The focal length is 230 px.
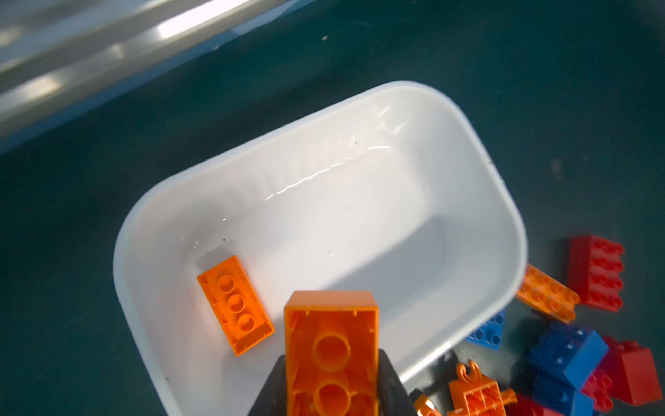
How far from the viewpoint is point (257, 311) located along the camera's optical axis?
0.571 feet

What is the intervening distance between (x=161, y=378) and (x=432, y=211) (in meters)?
0.228

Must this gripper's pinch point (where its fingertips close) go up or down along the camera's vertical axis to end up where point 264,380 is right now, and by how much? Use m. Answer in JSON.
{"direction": "down", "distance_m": 0.060}

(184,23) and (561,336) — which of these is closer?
(184,23)

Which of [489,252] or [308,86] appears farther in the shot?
[308,86]

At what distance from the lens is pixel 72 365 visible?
0.169 m

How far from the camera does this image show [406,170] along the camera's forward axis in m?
0.224

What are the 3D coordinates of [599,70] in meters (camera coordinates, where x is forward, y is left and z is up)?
(0.286, -0.332, 0.178)

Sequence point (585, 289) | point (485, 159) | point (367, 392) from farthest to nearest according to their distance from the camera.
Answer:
point (585, 289)
point (485, 159)
point (367, 392)

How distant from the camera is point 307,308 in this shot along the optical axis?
0.076 meters

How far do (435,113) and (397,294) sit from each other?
0.458 ft

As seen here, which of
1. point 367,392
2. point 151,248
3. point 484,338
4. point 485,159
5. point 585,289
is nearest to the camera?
point 367,392

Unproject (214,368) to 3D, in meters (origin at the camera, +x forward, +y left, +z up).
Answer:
(0.162, 0.079, -0.092)

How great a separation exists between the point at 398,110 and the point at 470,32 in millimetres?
193

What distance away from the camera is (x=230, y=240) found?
0.620 ft

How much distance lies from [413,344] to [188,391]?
5.55 inches

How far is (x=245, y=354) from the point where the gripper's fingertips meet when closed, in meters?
0.116

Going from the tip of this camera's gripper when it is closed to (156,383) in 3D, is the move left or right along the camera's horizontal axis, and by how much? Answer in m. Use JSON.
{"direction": "left", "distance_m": 0.089}

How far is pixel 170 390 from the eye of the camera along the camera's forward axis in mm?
124

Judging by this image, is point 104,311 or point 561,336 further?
point 561,336

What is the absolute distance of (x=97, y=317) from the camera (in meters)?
0.175

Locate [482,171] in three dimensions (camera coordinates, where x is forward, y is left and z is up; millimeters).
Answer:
(165, -110, 36)

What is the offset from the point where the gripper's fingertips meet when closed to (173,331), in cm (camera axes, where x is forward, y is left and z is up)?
(5.1, 9.6, -1.0)

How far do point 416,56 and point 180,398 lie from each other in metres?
0.335

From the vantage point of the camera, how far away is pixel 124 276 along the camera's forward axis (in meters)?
0.122

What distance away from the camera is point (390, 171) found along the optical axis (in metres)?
0.222

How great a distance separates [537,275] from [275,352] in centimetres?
24.9
